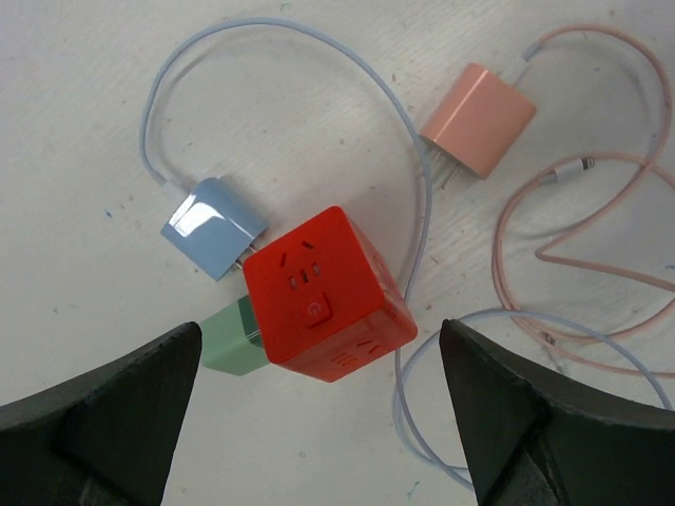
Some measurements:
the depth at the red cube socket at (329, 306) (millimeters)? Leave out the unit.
176
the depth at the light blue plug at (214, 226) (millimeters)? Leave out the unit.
220
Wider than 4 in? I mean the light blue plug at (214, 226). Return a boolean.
false
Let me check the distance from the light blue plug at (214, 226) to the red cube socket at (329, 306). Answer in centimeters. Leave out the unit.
8.5
